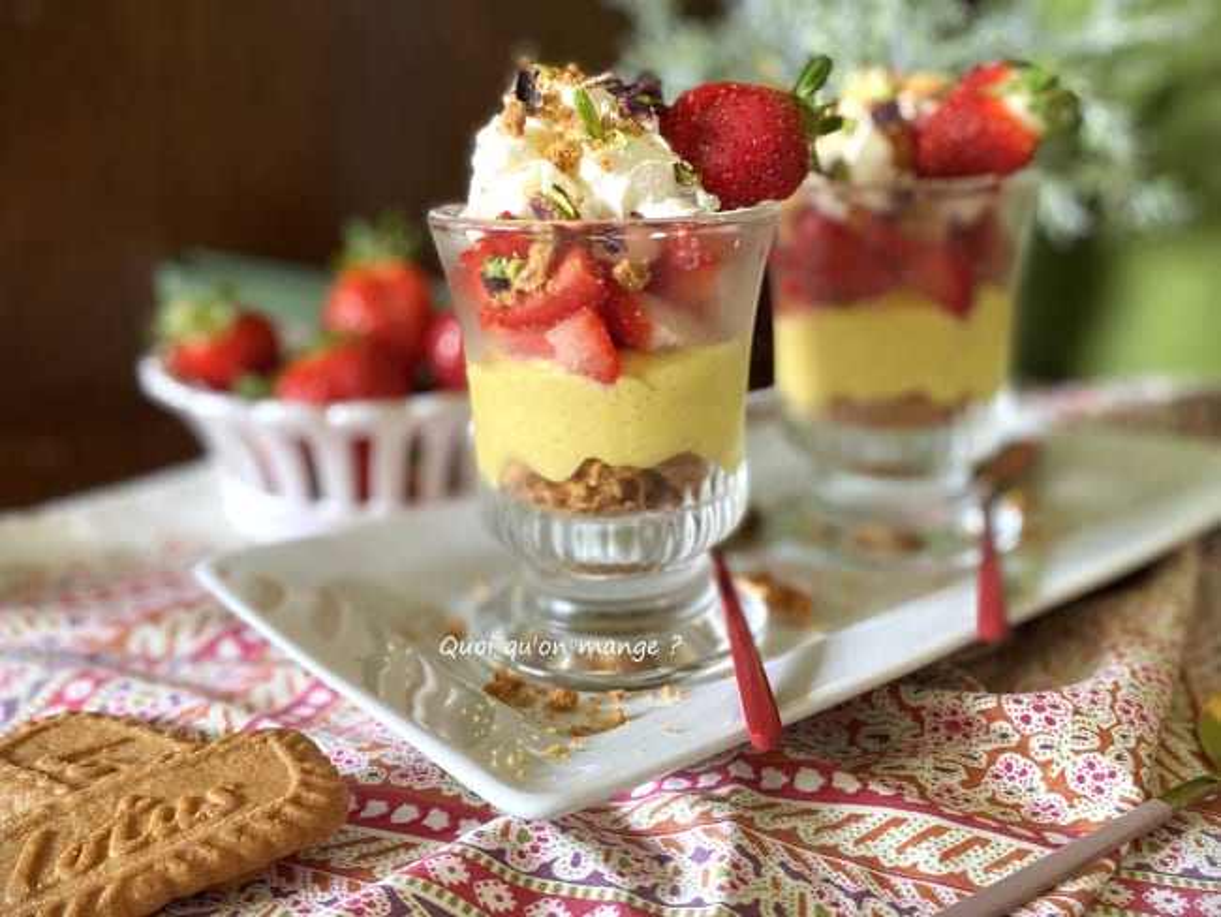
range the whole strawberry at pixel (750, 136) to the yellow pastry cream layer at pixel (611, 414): 68 millimetres
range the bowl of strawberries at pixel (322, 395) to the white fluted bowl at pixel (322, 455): 18 millimetres
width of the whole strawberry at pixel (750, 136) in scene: 26 millimetres
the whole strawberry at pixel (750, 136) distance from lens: 394 millimetres
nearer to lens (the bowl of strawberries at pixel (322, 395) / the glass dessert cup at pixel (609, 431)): The glass dessert cup
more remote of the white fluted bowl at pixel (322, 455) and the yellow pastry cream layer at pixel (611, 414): The white fluted bowl
